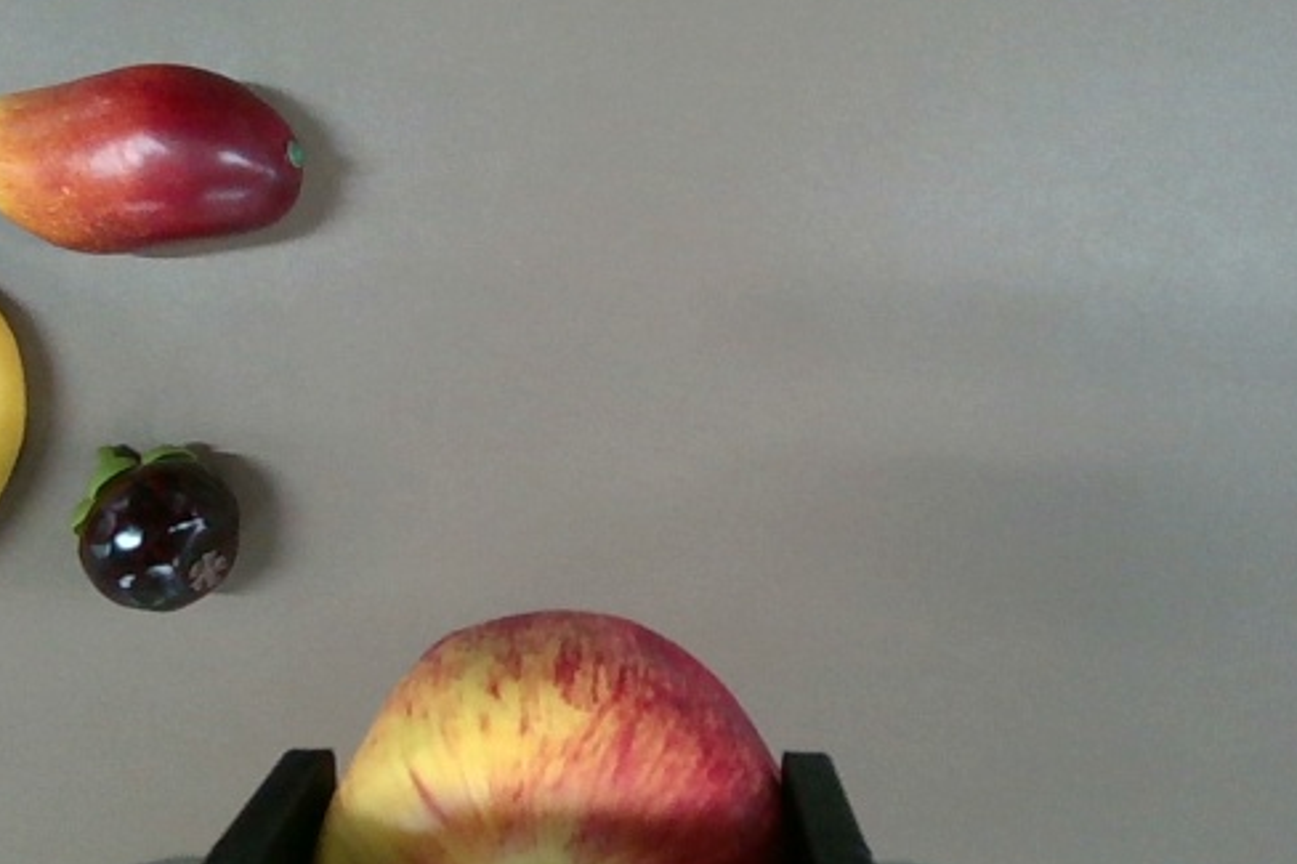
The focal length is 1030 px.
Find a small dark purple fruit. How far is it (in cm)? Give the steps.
Position in the image: (160, 519)
Endpoints: (156, 450), (156, 610)
Span in the image = 610 - 450 = 160 px
True span ~ 6.2 cm
Depth = focal length * true span / span in the image = 1030 * 6.2 / 160 = 39.9 cm
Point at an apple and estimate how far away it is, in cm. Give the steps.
Position in the image: (548, 854)
Endpoints: (322, 838), (780, 838)
Span in the image = 780 - 322 = 458 px
True span ~ 5.8 cm
Depth = focal length * true span / span in the image = 1030 * 5.8 / 458 = 13.0 cm
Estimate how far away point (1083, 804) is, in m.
0.469
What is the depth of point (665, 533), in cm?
44.2
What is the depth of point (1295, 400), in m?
0.433
